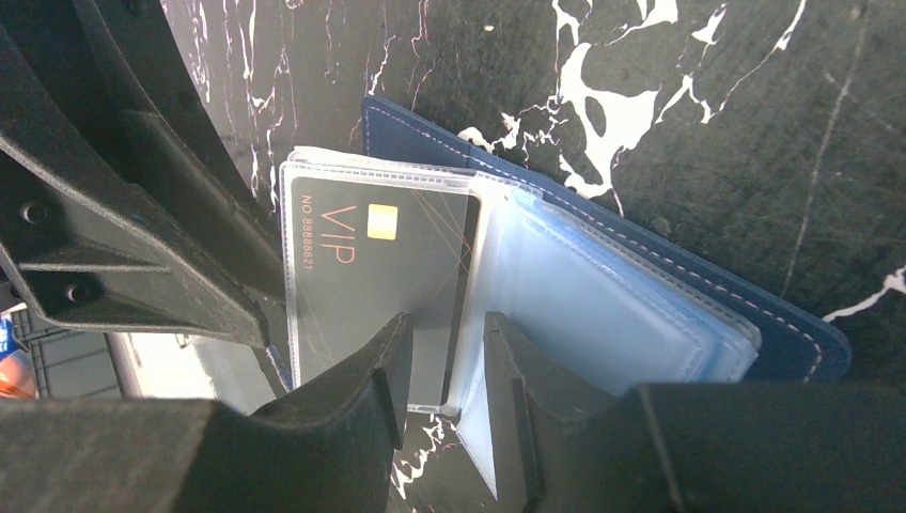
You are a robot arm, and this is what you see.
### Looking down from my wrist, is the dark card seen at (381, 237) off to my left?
Yes

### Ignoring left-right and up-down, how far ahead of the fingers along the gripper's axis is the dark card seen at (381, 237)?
1.3cm

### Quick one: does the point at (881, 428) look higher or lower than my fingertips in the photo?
Lower

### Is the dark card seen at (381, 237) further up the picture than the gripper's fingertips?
Yes

